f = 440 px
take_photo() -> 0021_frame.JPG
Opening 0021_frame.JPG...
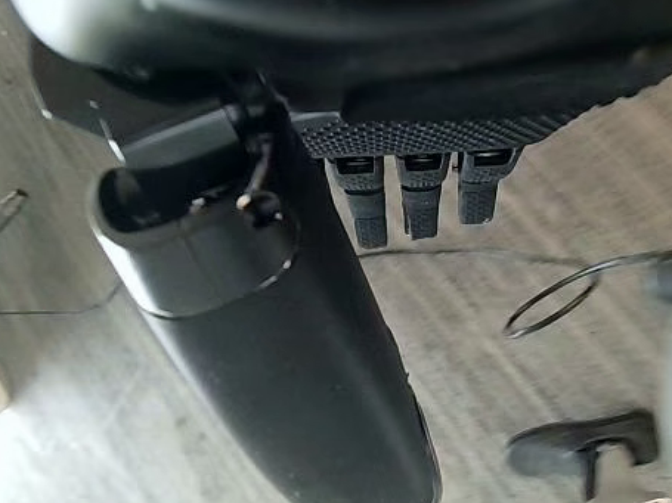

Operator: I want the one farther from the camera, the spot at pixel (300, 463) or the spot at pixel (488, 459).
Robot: the spot at pixel (488, 459)
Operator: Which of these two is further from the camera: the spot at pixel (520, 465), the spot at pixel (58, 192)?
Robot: the spot at pixel (58, 192)
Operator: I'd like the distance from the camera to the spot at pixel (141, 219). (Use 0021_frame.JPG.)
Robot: about 5.8 centimeters
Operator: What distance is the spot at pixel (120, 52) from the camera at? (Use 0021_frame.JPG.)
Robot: about 5.2 centimeters
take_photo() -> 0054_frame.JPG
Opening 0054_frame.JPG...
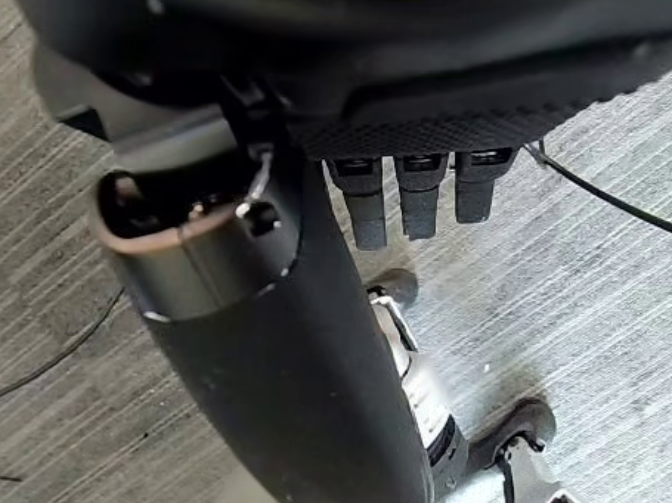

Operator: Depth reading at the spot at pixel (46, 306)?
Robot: about 59.8 centimeters
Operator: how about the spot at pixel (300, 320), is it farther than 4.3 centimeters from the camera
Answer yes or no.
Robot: yes
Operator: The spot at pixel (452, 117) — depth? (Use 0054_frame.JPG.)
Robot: about 6.3 centimeters
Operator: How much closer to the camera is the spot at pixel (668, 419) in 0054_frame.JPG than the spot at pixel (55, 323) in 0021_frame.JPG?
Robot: 50.9 centimeters
